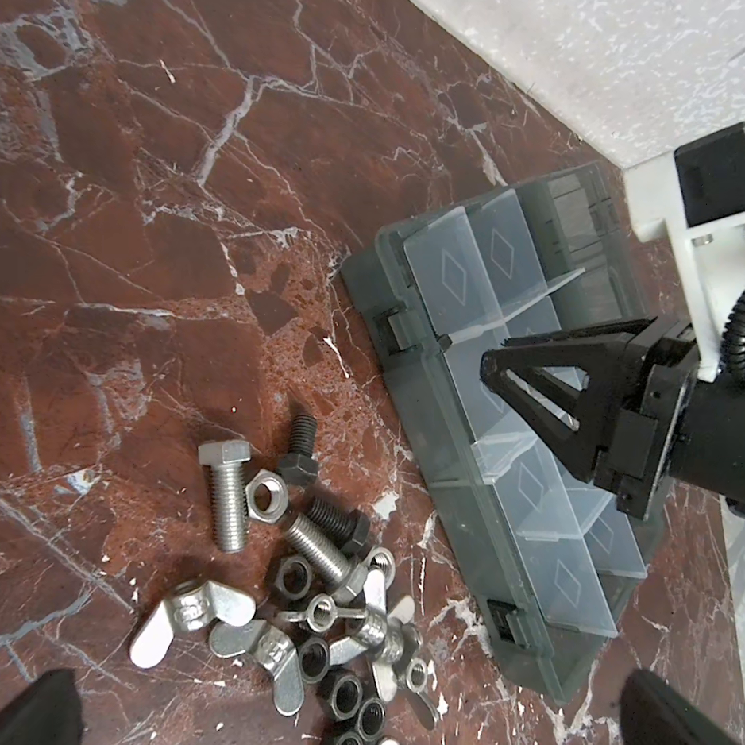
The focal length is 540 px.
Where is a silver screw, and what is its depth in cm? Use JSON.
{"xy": [223, 454], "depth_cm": 24.6}
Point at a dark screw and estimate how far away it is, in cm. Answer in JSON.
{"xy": [339, 524], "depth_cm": 29.1}
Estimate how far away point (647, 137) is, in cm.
64.0
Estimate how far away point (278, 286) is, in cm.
30.7
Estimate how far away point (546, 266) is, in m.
0.439
